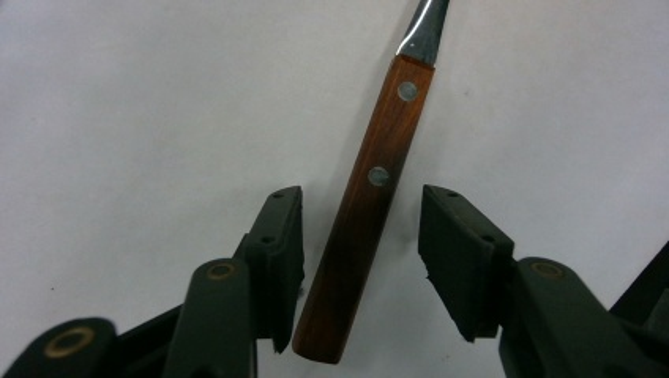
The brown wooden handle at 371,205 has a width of 1.5 cm.
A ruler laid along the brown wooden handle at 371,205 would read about 9.7 cm.
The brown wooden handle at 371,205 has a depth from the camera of 10.5 cm.
